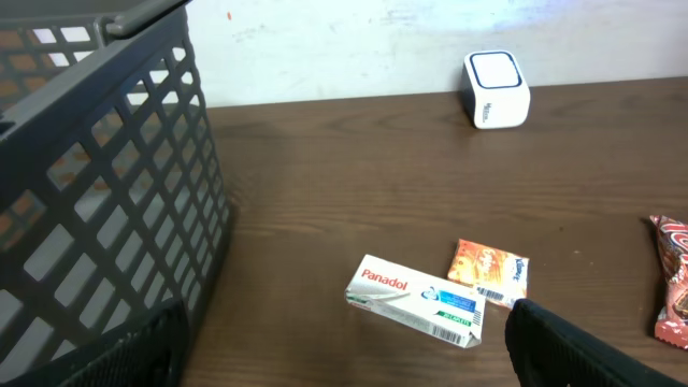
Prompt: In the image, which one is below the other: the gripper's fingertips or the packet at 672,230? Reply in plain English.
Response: In the image, the gripper's fingertips are below the packet at 672,230.

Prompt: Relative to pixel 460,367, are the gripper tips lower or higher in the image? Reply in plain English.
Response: In the image, the gripper tips appear higher than pixel 460,367.

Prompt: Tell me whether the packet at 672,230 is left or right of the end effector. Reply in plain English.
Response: Horizontally, the packet at 672,230 is offset from the gripper to the right.

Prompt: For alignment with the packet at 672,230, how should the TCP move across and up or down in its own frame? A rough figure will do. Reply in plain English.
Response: In the gripper's frame, pointing the fingers straight at the packet at 672,230 calls for a shift of 35 centimetres to the right and 12 centimetres down.

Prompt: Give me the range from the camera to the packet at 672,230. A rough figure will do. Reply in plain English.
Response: The distance between the camera and the packet at 672,230 comes out to 37 centimetres.

